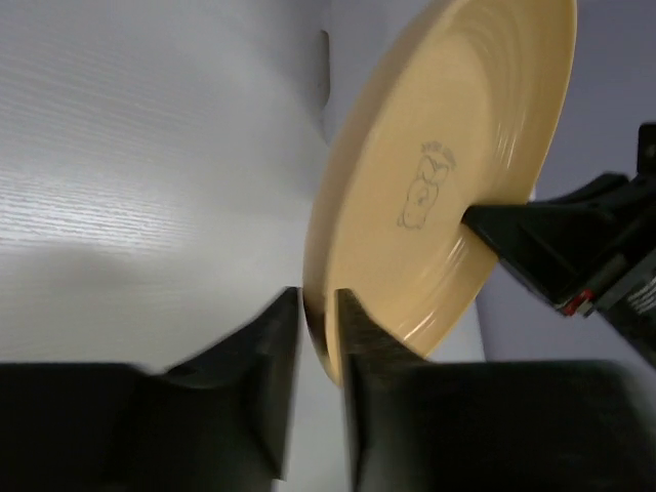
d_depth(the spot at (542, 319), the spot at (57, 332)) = 0.528 m
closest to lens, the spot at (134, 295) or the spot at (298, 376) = The spot at (134, 295)
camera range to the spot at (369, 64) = 0.436 m
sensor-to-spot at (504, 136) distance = 0.237 m
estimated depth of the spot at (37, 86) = 0.238 m
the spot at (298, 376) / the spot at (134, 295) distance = 0.171 m
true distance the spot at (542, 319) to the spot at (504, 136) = 0.627 m
